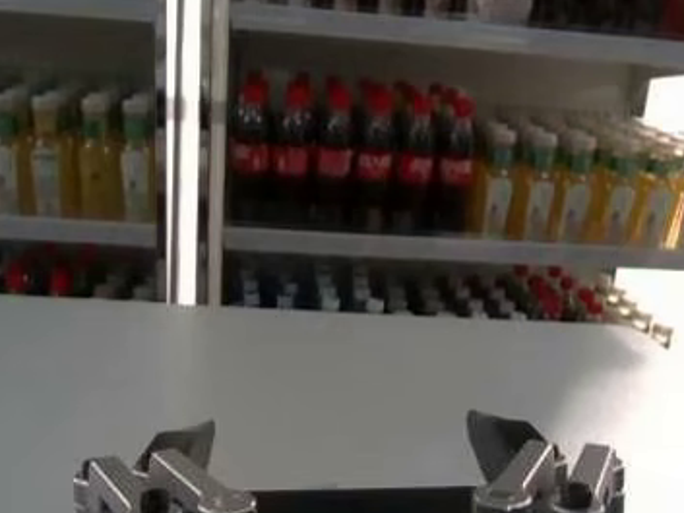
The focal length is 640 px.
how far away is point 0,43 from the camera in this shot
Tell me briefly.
The depth of point 0,43 is 1292 millimeters.
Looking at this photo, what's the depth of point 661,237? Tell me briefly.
Looking through the camera, point 661,237 is about 1177 millimeters away.
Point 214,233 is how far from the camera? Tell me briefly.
Point 214,233 is at a depth of 1030 millimeters.
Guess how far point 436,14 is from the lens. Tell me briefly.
Point 436,14 sits 1077 millimeters from the camera.
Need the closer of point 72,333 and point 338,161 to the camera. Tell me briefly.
Of point 72,333 and point 338,161, the shallower in depth is point 72,333.
